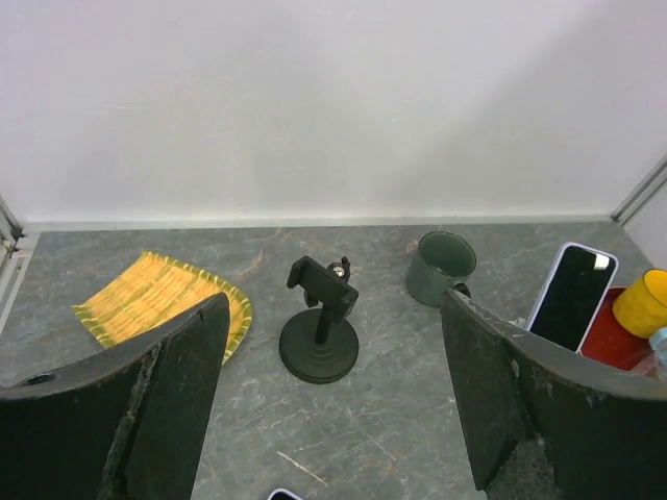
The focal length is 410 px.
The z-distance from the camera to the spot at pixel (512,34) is 56.0 cm.
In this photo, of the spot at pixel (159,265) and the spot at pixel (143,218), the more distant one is the spot at pixel (143,218).
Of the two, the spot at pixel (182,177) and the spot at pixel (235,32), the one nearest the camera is the spot at pixel (235,32).
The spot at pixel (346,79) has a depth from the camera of 57.0 cm.
